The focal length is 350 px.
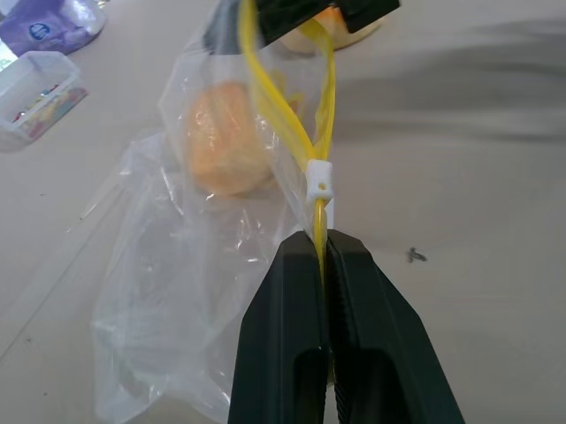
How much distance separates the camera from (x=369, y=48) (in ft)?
0.814

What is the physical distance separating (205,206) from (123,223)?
0.199ft

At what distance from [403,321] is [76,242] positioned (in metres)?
0.227

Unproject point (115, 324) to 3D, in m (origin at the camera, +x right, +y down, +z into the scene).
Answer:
(-0.086, 0.056, 0.177)

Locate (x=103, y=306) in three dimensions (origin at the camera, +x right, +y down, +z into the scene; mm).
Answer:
(-96, 49, 187)

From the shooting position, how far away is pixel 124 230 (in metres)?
0.217

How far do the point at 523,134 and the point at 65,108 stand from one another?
404 mm

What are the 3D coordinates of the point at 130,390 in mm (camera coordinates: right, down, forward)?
(-67, 77, 152)

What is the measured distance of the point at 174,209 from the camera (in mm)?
210

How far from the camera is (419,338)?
63 mm

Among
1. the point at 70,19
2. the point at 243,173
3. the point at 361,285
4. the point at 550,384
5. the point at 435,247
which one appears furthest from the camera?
the point at 70,19

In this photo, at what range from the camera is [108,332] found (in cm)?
17.5

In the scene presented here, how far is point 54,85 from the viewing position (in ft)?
1.253

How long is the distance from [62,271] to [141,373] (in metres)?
0.101

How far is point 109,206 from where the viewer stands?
23.8cm

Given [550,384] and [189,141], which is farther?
[189,141]

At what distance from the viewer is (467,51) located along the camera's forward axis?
214 mm

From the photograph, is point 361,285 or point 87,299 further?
point 87,299

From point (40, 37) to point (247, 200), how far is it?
460mm

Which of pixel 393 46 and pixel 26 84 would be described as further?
pixel 26 84

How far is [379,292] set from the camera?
0.224 feet

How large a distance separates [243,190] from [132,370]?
0.343 ft

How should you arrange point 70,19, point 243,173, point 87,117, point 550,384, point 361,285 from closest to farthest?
point 361,285, point 550,384, point 243,173, point 87,117, point 70,19
